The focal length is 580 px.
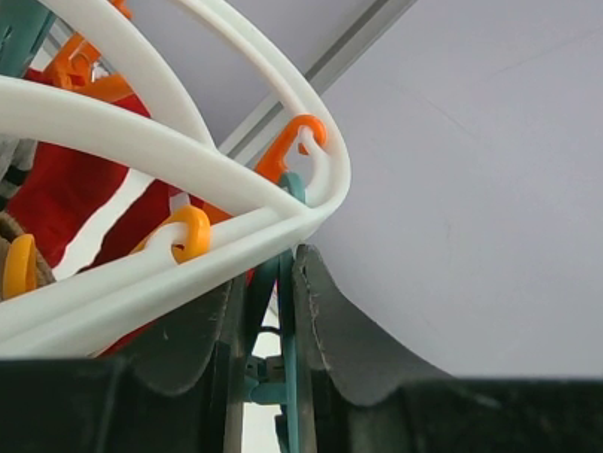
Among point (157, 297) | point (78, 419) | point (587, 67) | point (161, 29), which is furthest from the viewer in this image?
point (161, 29)

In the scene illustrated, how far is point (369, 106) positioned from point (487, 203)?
0.571ft

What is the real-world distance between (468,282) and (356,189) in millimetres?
173

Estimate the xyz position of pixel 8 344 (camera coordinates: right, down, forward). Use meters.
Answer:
(-0.041, 0.016, 0.079)

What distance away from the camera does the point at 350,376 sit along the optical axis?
75 millimetres

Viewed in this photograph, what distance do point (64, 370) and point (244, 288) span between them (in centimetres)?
8.6

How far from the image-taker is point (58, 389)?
33 millimetres

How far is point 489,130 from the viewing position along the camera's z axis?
0.647 m

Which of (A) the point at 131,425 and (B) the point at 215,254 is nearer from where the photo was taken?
(A) the point at 131,425

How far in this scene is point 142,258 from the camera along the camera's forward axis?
0.101 meters

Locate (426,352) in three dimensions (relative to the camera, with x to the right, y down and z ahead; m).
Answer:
(0.160, 0.161, 0.775)

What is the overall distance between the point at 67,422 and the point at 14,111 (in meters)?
0.071

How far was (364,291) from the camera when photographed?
78.5cm

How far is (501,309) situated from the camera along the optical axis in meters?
0.708

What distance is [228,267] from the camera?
0.113 metres

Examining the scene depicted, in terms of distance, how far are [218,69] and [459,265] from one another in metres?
0.397

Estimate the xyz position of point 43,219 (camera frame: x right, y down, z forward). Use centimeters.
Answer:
(-6.8, -0.2, 14.8)

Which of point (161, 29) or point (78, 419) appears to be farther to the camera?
point (161, 29)

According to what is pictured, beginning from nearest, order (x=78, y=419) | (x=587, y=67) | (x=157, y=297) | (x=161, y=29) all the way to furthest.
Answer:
(x=78, y=419), (x=157, y=297), (x=587, y=67), (x=161, y=29)

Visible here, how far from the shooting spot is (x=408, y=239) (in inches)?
28.69

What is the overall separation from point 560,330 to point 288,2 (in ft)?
1.612

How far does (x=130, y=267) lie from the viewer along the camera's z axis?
0.098 m

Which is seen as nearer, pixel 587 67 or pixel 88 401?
pixel 88 401
